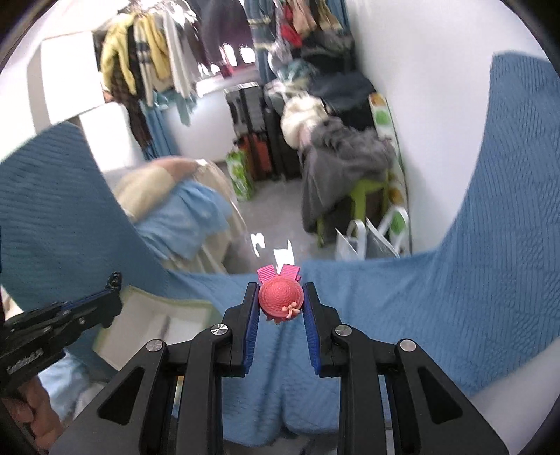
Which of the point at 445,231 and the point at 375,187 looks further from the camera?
the point at 375,187

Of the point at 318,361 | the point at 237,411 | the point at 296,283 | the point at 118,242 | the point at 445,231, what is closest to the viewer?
the point at 318,361

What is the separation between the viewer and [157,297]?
35.9 centimetres

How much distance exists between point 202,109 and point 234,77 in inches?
20.08

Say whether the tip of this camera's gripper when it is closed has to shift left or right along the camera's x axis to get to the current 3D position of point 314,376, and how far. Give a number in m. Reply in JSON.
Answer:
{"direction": "right", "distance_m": 0.059}

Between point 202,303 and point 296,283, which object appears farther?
point 202,303

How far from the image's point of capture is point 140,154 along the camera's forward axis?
212.7 cm

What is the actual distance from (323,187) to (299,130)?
53.1 centimetres

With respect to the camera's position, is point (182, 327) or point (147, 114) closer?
point (182, 327)

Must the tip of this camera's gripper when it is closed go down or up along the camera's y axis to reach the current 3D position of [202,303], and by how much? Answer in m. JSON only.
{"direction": "down", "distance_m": 0.078}

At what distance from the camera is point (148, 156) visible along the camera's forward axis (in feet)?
6.937

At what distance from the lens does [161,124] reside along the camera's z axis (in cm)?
195.8

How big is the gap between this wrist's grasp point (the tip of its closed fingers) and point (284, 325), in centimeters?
28.0

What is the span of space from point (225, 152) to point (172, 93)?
0.976 metres

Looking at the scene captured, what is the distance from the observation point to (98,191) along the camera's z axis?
0.344 meters

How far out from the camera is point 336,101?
3.138 feet

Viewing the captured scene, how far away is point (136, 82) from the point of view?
34.31 inches

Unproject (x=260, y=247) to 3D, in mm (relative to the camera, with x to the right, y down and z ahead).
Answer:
(-98, 77, 1213)

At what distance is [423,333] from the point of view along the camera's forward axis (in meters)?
0.306

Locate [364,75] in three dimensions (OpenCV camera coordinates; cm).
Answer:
(55.8, -101.9, 102.4)

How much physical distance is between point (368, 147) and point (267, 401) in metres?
0.793

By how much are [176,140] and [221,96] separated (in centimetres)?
77.5

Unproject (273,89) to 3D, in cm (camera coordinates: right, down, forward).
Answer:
(-3.8, -114.5, 143.3)

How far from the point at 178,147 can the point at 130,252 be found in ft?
7.443

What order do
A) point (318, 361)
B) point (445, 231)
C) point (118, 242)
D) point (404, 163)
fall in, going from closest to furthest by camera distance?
point (318, 361) → point (118, 242) → point (445, 231) → point (404, 163)

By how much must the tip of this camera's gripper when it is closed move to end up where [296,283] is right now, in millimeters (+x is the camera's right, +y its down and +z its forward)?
(9, -9, -14)

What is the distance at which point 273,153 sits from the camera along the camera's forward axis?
1.581 meters
